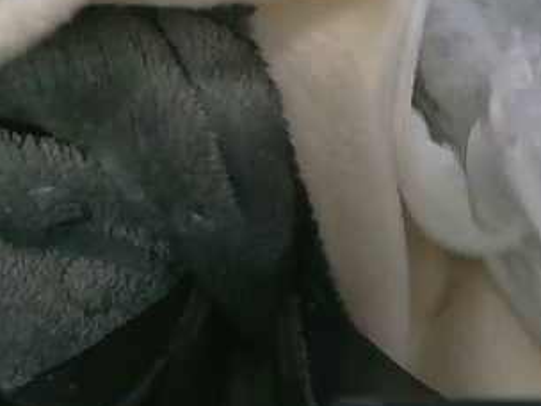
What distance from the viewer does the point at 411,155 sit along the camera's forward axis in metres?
0.115

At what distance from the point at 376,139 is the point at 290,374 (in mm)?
43

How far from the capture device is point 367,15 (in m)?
0.108

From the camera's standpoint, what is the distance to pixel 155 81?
113mm

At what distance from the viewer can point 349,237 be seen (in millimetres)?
114

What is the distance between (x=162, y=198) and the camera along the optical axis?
11.7 centimetres

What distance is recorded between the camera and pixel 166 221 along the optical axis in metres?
0.118

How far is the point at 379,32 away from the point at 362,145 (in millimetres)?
18

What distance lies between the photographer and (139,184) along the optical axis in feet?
0.385

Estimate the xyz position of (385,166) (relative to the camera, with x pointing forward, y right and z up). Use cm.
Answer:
(11.2, 1.8, 0.6)

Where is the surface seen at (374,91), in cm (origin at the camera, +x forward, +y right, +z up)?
(10.9, 1.6, 1.8)

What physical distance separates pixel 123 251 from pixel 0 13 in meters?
0.046

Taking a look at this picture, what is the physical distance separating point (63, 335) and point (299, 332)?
4.5 cm

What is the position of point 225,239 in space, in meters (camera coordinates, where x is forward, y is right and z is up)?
(0.117, -0.008, -0.006)

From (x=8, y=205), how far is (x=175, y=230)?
0.028 metres

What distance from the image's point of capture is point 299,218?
0.392 ft

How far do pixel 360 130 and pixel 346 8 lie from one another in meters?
0.019

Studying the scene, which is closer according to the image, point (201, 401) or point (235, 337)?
point (201, 401)

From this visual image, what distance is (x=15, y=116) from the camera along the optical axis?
0.375ft
